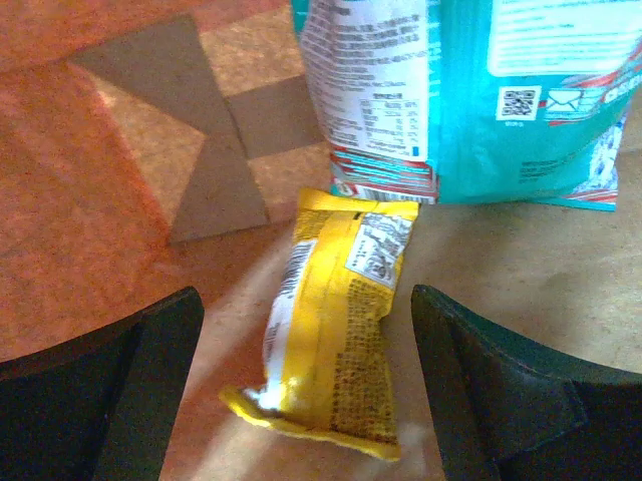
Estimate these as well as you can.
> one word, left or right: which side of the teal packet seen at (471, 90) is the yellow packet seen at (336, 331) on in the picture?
Left
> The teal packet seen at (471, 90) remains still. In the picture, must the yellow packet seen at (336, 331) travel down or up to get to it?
Up
